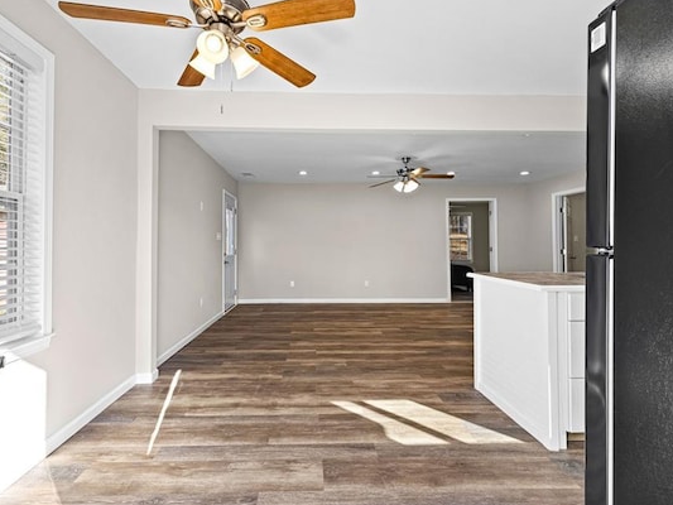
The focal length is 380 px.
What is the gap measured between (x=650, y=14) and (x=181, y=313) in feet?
13.8

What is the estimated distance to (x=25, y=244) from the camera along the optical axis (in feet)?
6.12

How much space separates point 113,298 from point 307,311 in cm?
417

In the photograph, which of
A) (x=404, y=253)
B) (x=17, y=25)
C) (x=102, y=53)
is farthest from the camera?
(x=404, y=253)

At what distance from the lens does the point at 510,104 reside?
336 centimetres

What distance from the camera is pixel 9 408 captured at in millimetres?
1718

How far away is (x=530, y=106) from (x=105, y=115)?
134 inches

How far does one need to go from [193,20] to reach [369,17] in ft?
3.44

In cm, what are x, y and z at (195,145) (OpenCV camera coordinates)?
(-172, -129, 447)

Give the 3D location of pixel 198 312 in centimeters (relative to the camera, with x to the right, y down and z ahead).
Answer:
(-177, 76, 473)

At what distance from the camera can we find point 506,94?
10.9ft

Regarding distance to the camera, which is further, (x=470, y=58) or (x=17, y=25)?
(x=470, y=58)

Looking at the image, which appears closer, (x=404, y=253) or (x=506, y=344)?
(x=506, y=344)

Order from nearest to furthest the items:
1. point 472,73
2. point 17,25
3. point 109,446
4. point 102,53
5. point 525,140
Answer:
point 17,25 < point 109,446 < point 102,53 < point 472,73 < point 525,140

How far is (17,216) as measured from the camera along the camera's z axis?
182cm

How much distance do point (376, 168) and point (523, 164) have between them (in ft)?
7.48

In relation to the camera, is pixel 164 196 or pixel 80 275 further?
pixel 164 196

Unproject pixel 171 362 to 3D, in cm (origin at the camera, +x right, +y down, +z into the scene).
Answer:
(-159, 106, 355)

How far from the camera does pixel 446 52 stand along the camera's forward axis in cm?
261

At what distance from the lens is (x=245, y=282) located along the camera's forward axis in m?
7.40

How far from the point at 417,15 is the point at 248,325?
4342mm

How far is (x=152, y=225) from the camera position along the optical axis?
302 cm

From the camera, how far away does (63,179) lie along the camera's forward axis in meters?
2.06
